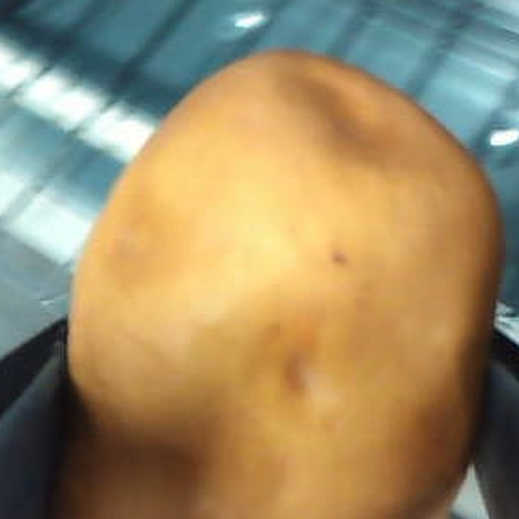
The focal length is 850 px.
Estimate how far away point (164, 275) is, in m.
0.093
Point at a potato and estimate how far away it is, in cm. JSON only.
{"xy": [288, 281], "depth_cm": 9.0}
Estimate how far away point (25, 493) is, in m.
0.104
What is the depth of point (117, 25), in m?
0.303
